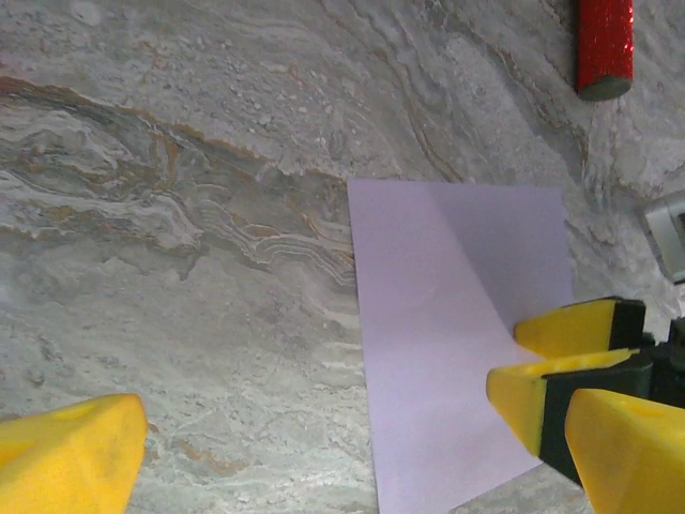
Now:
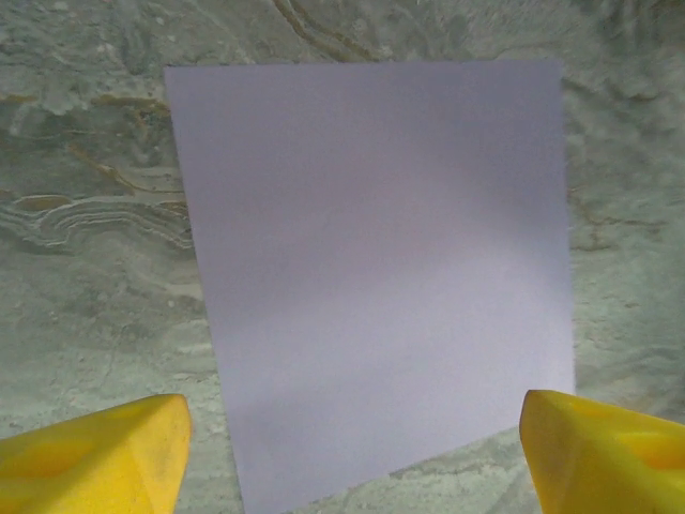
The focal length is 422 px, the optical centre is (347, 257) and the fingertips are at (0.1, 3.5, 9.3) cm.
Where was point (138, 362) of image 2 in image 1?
[294, 368]
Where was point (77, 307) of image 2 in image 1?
[264, 314]
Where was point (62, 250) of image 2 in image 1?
[265, 268]
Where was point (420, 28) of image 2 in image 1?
[490, 170]
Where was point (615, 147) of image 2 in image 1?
[594, 271]
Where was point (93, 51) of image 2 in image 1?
[313, 140]
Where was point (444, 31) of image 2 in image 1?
[503, 176]
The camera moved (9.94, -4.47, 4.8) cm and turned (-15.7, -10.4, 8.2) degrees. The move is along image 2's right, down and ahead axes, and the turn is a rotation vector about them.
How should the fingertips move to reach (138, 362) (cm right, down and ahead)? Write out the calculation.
Match in image 1: (294, 368)
Lens distortion: small
Without the rotation = (294, 368) rotated by (15.7, 10.4, -8.2) degrees = (379, 251)
Disparity in x = 379 - 138 = 241 px
Pixels from centre = 379 - 347 = 32 px
Depth = (focal length * move right - pixels from centre * move ahead) / disparity = (422 * 9.94 - 32 * 4.8) / 241 = (4194.68 - 153.6) / 241 = 4041.08 / 241 = 16.8 cm
Right of the camera = (x - centre x) * depth / focal length = (138 - 347) * 16.8 / 422 = -8.3 cm
Down from the camera = (y - centre y) * depth / focal length = (362 - 257) * 16.8 / 422 = 4.2 cm
From the fingertips = (right, down, depth) - fingertips = (-8.3, 4.2, 16.8) - (0.1, 3.5, 9.3) = (-8.4, 0.7, 7.5) cm
Between the fingers? no
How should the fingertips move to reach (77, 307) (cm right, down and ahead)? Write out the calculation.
Match in image 1: (264, 314)
Lens distortion: small
Without the rotation = (264, 314) rotated by (15.7, 10.4, -8.2) degrees = (342, 203)
Disparity in x = 342 - 77 = 265 px
Pixels from centre = 342 - 347 = -5 px
Depth = (focal length * move right - pixels from centre * move ahead) / disparity = (422 * 9.94 - (-5) * 4.8) / 265 = (4194.68 - (-24)) / 265 = 4218.68 / 265 = 15.9 cm
Right of the camera = (x - centre x) * depth / focal length = (77 - 347) * 15.9 / 422 = -10.2 cm
Down from the camera = (y - centre y) * depth / focal length = (307 - 257) * 15.9 / 422 = 1.9 cm
From the fingertips = (right, down, depth) - fingertips = (-10.2, 1.9, 15.9) - (0.1, 3.5, 9.3) = (-10.3, -1.6, 6.6) cm
Between the fingers? no
